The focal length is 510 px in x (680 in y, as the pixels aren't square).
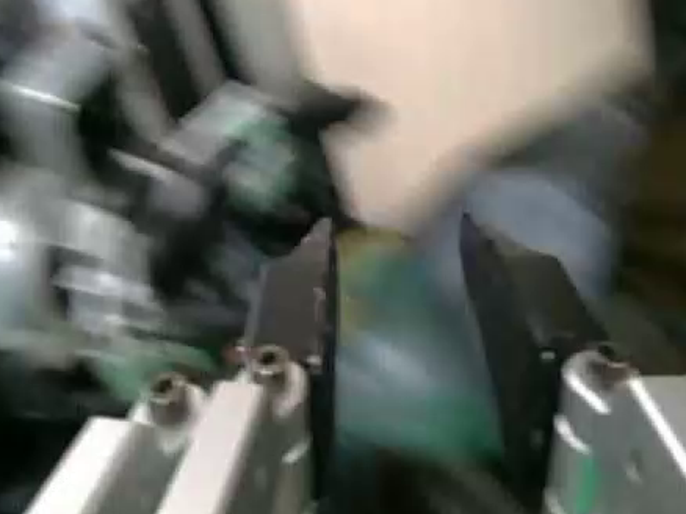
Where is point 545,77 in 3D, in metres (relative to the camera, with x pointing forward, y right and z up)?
(0.508, 0.205, 0.135)

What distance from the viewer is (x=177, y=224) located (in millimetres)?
255

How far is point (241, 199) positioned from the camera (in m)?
0.265

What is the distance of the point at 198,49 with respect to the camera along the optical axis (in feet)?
3.444

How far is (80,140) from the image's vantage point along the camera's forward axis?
23.4 centimetres

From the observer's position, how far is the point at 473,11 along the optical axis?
53.2cm

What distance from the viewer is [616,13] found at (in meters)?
0.436

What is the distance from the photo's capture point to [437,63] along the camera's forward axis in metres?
0.593

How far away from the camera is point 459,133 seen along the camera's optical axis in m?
0.615

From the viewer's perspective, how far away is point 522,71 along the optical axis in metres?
0.522
